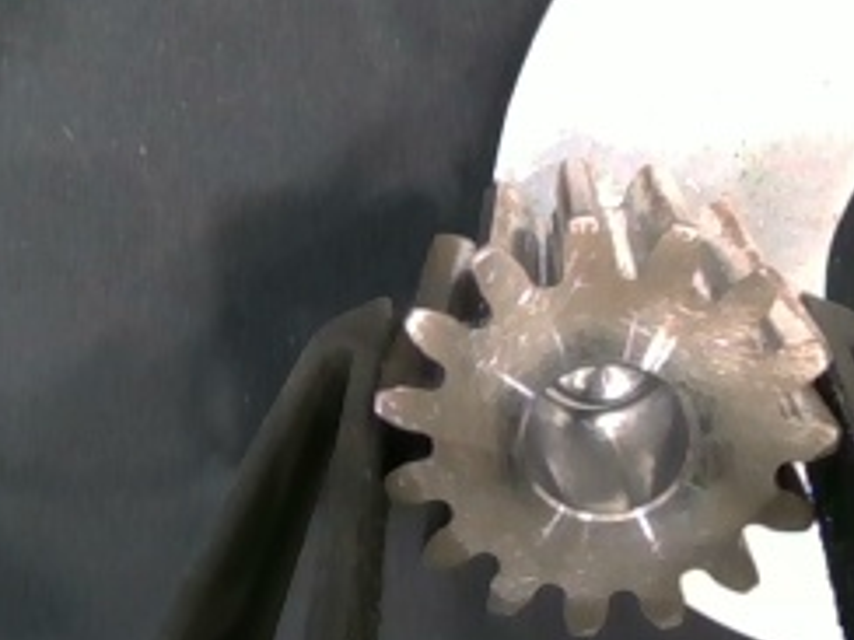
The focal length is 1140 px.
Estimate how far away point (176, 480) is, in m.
0.182
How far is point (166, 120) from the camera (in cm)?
15.3
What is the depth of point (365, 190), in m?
0.154
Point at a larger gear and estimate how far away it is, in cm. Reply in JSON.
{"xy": [621, 417], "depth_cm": 10.4}
